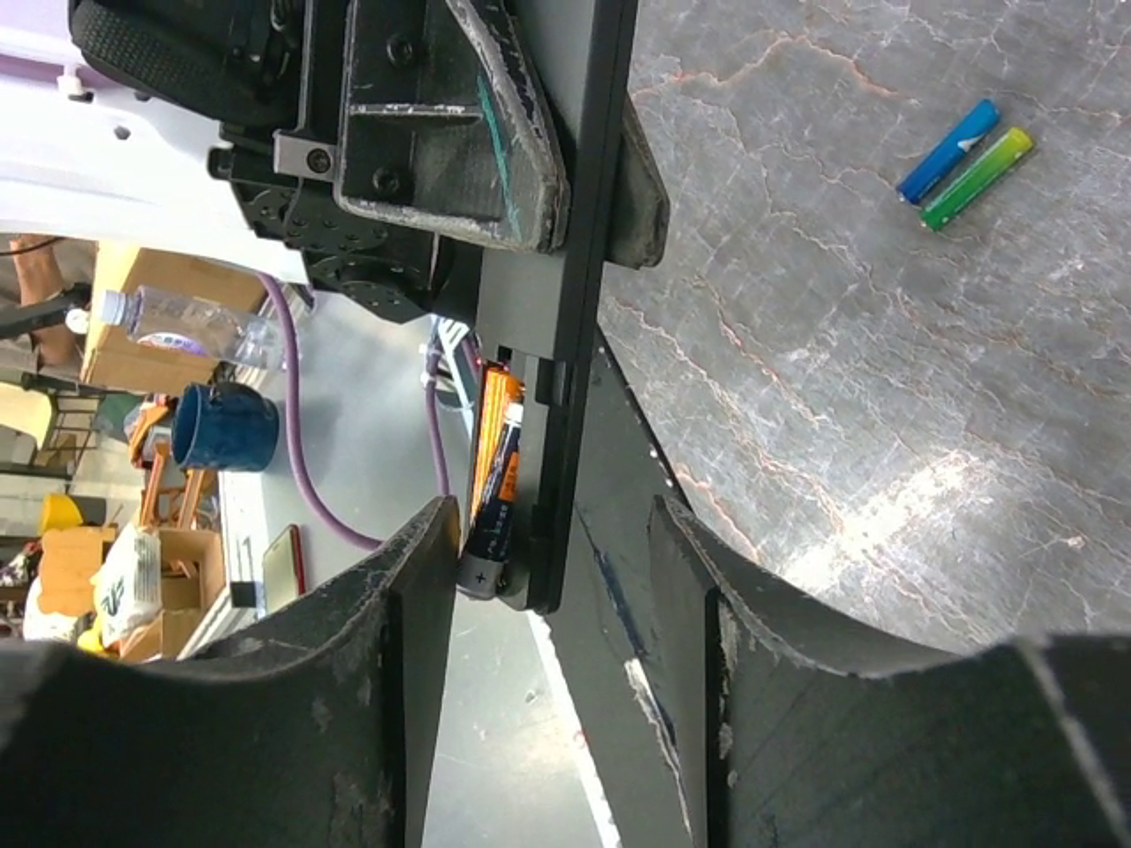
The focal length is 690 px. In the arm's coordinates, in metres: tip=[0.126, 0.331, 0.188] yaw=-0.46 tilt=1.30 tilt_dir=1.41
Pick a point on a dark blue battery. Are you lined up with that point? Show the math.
Dark blue battery: at (983, 115)
Spot straight below the gripper: (551, 509)
Error right in the picture ≈ 0.066 m
Error up in the picture ≈ 0.160 m
Picture right, in the arm's axes = (cos(yaw), sin(yaw)) = (cos(-0.46), sin(-0.46)) = (0.896, -0.444)
Picture up, in the arm's axes = (-sin(yaw), cos(yaw)) = (0.444, 0.896)
Move = error right × picture right + error up × picture up = 0.066 × (0.896, -0.444) + 0.160 × (0.444, 0.896) = (0.130, 0.114) m
Goal = tip + move = (0.126, 0.331) + (0.130, 0.114) = (0.256, 0.445) m
Length of the move = √(0.130² + 0.114²) = 0.173 m
Lined up (within 0.02 m)? 0.173 ≥ 0.02, so no
